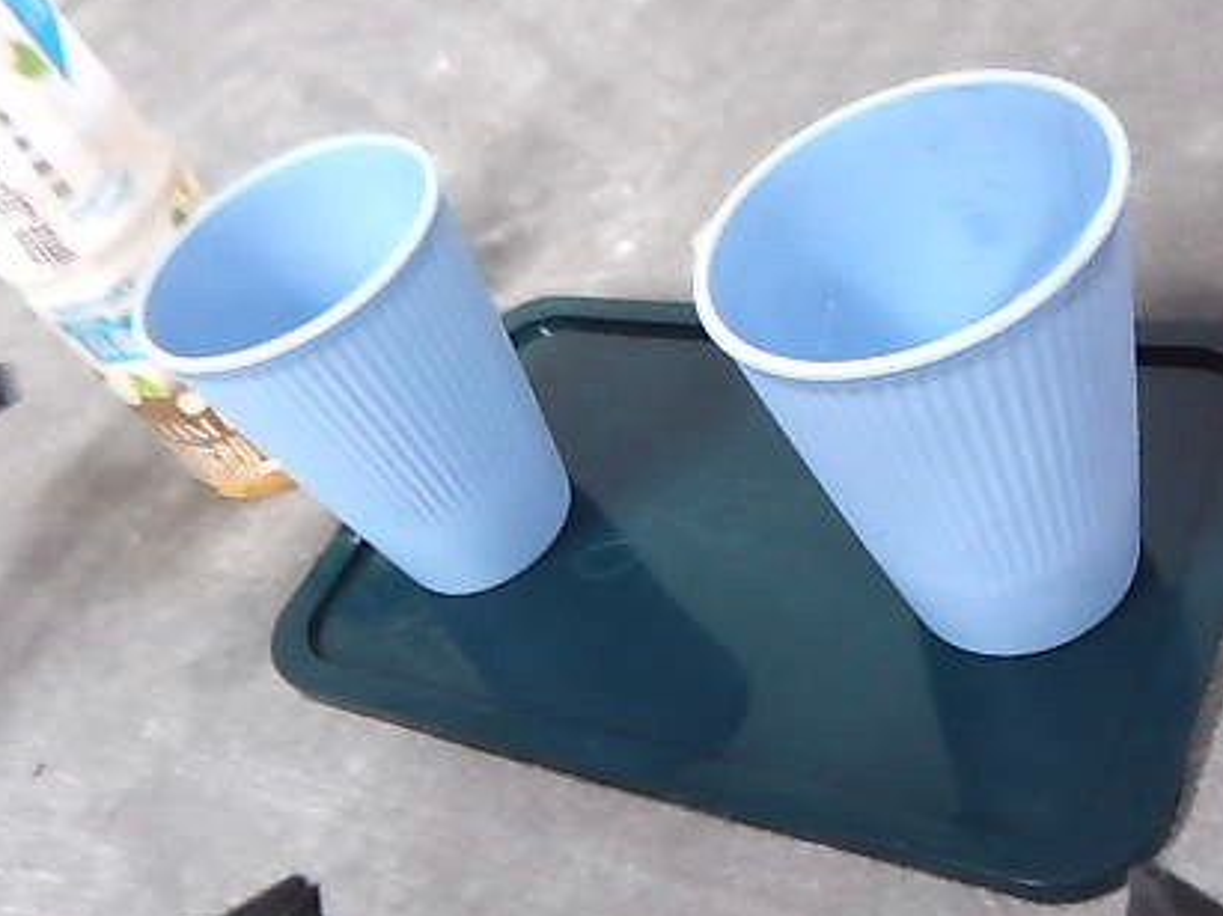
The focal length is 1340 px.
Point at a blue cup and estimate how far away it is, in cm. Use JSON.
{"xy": [444, 471], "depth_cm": 35.4}
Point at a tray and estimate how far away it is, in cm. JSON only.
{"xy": [709, 649], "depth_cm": 35.2}
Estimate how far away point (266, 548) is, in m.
0.45
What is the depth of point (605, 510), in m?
0.40
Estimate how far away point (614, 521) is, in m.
0.39
